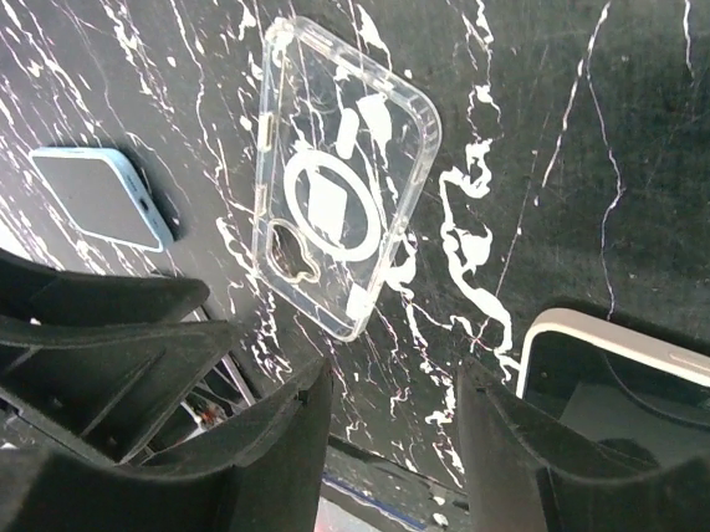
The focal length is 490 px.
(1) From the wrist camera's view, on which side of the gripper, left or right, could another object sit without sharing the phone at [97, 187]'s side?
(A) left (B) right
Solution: B
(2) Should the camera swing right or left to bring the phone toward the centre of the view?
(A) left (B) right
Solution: A
